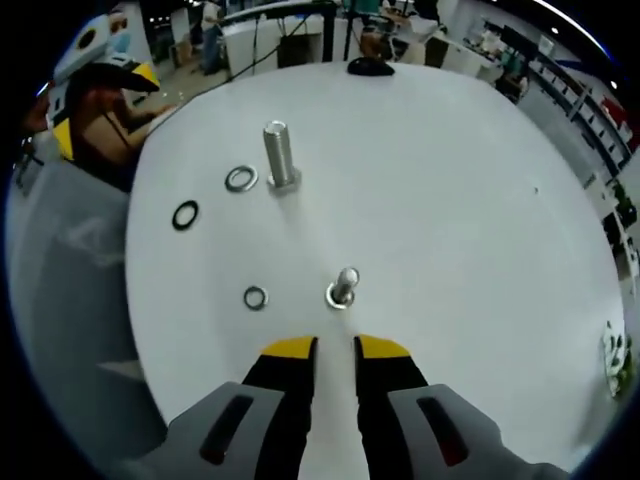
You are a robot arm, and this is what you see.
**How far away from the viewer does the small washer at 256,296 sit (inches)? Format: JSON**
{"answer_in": 5.9}

